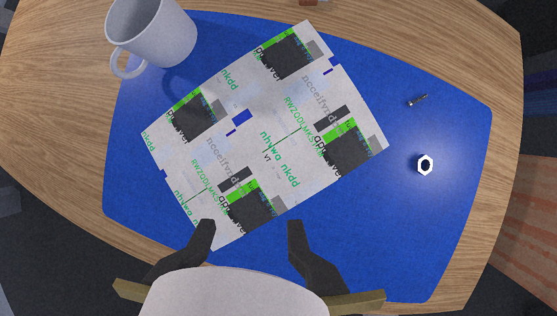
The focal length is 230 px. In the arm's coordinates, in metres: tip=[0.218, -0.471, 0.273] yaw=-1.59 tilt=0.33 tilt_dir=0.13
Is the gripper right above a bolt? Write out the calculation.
Bolt: at (416, 100)
Spot straight below the gripper: (272, 177)
Offset right in the picture: about 0.201 m
Offset up in the picture: about 0.106 m
Picture right, in the arm's axes = (cos(yaw), sin(yaw)) = (cos(-1.59), sin(-1.59)) = (-0.019, -1.000)
Picture up, in the arm's axes = (-sin(yaw), cos(yaw)) = (1.000, -0.019)
Move = offset right * picture right + offset up * picture up = 0.201 * (-0.019, -1.000) + 0.106 * (1.000, -0.019) = (0.102, -0.203) m
Target = tip + move = (0.218, -0.471) + (0.102, -0.203) = (0.320, -0.674) m
Length of the move = sqrt(0.102^2 + (-0.203)^2) = 0.227 m
Lined up (within 0.02 m)? 0.227 >= 0.02, so no
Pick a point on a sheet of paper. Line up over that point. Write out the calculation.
Sheet of paper: at (264, 134)
Spot straight below the gripper: (272, 177)
Offset right in the picture: about -0.011 m
Offset up in the picture: about 0.056 m
Picture right, in the arm's axes = (cos(yaw), sin(yaw)) = (cos(-1.59), sin(-1.59)) = (-0.019, -1.000)
Picture up, in the arm's axes = (-sin(yaw), cos(yaw)) = (1.000, -0.019)
Move = offset right * picture right + offset up * picture up = -0.011 * (-0.019, -1.000) + 0.056 * (1.000, -0.019) = (0.056, 0.010) m
Target = tip + move = (0.218, -0.471) + (0.056, 0.010) = (0.274, -0.461) m
Length of the move = sqrt(0.056^2 + 0.010^2) = 0.057 m
Lined up before moving (within 0.02 m)? 0.057 >= 0.02, so no
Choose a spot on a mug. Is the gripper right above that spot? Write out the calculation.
Mug: at (157, 38)
Spot straight below the gripper: (272, 177)
Offset right in the picture: about -0.127 m
Offset up in the picture: about 0.171 m
Picture right, in the arm's axes = (cos(yaw), sin(yaw)) = (cos(-1.59), sin(-1.59)) = (-0.019, -1.000)
Picture up, in the arm's axes = (-sin(yaw), cos(yaw)) = (1.000, -0.019)
Move = offset right * picture right + offset up * picture up = -0.127 * (-0.019, -1.000) + 0.171 * (1.000, -0.019) = (0.173, 0.124) m
Target = tip + move = (0.218, -0.471) + (0.173, 0.124) = (0.391, -0.347) m
Length of the move = sqrt(0.173^2 + 0.124^2) = 0.213 m
Lined up (within 0.02 m)? 0.213 >= 0.02, so no
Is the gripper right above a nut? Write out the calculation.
Nut: at (427, 164)
Spot straight below the gripper: (272, 177)
Offset right in the picture: about 0.222 m
Offset up in the picture: about 0.015 m
Picture right, in the arm's axes = (cos(yaw), sin(yaw)) = (cos(-1.59), sin(-1.59)) = (-0.019, -1.000)
Picture up, in the arm's axes = (-sin(yaw), cos(yaw)) = (1.000, -0.019)
Move = offset right * picture right + offset up * picture up = 0.222 * (-0.019, -1.000) + 0.015 * (1.000, -0.019) = (0.011, -0.222) m
Target = tip + move = (0.218, -0.471) + (0.011, -0.222) = (0.229, -0.693) m
Length of the move = sqrt(0.011^2 + (-0.222)^2) = 0.222 m
Lined up (within 0.02 m)? 0.222 >= 0.02, so no
